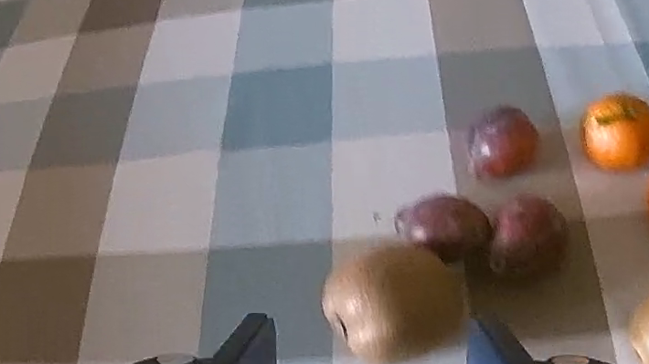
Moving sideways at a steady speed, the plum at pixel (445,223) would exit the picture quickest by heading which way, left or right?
right

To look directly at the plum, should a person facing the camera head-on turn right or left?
left

